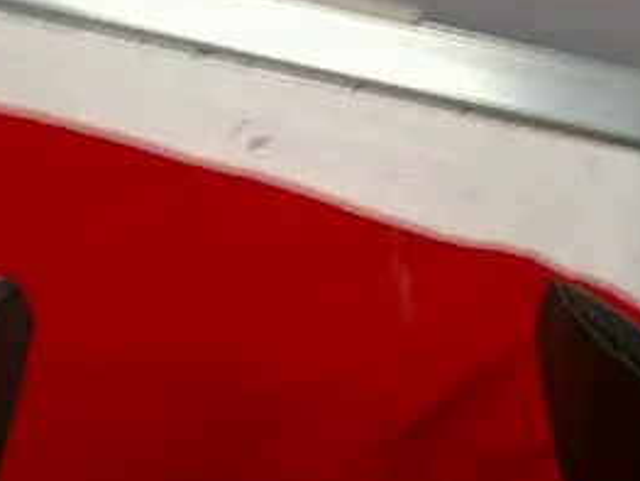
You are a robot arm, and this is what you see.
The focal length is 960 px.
Query: Please tell me the depth of the spot at (x=184, y=260) as seen from the camera.
Options: 10.4 inches | 48.9 inches | 22.6 inches
Result: 10.4 inches
Query: Check: the spot at (x=157, y=28) nearer than 20 inches to camera?
Options: No | Yes
Result: Yes
Query: Depth of the spot at (x=328, y=181) from the viewer?
Options: 42.7 inches | 21.5 inches | 10.8 inches
Result: 10.8 inches
